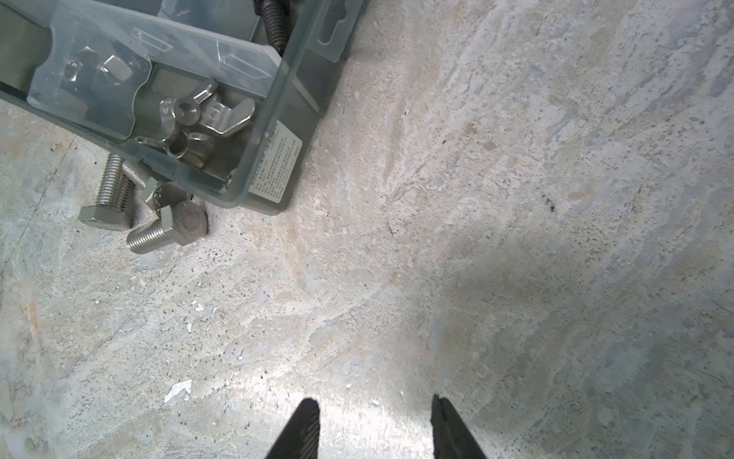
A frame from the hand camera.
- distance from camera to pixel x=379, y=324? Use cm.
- 16.2 centimeters
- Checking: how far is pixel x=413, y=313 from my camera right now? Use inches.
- 6.2 inches
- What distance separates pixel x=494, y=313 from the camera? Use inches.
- 5.8 inches
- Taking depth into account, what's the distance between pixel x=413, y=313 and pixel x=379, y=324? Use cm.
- 1.9 centimeters
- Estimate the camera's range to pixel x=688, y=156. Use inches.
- 5.4 inches
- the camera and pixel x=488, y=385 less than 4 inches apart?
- No
